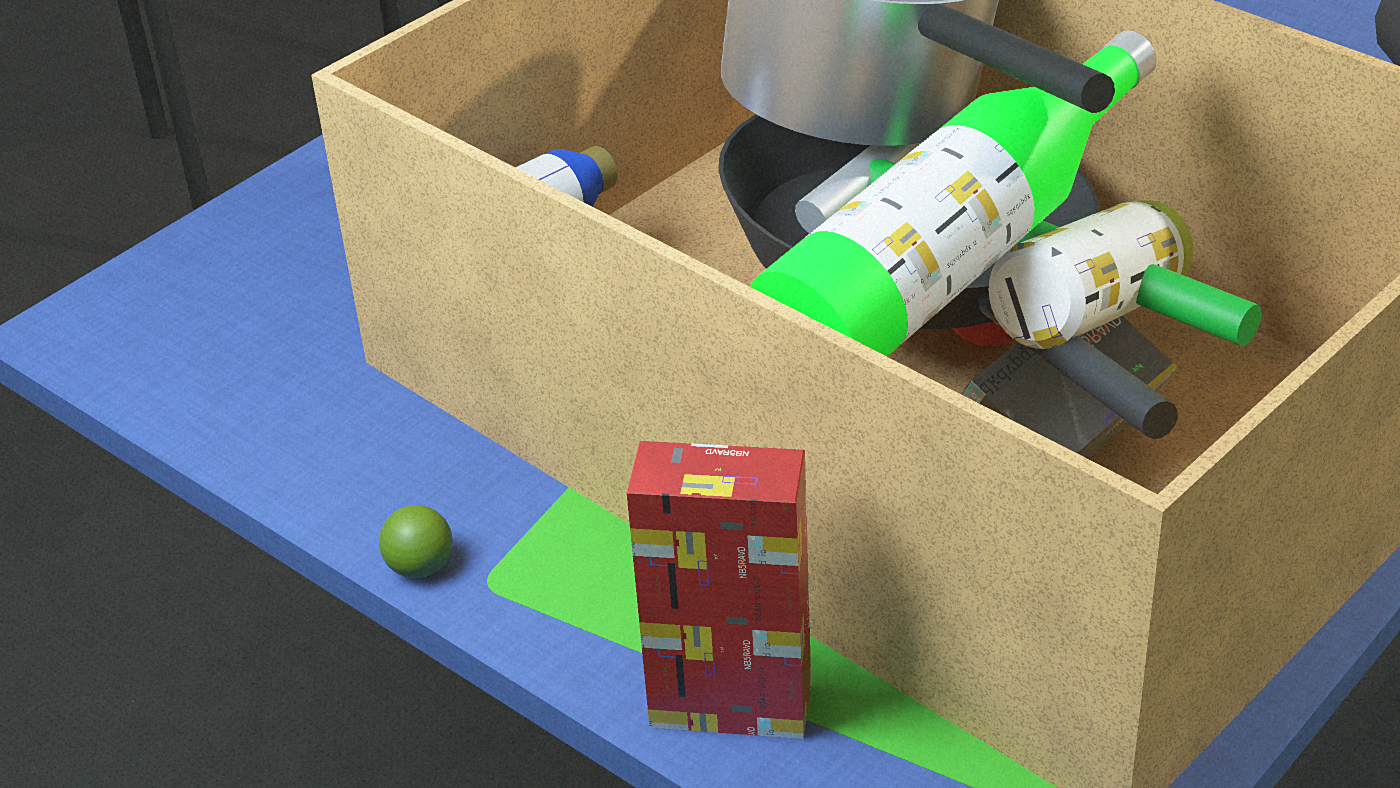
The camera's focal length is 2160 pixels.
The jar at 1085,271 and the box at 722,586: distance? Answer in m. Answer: 0.27 meters.
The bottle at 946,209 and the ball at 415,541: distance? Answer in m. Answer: 0.36 meters.
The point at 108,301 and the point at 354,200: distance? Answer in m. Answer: 0.26 meters.
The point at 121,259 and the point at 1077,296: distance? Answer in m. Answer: 0.72 meters.
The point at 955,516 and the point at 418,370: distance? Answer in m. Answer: 0.45 meters.
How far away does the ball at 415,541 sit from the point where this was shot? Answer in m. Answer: 1.24 meters.
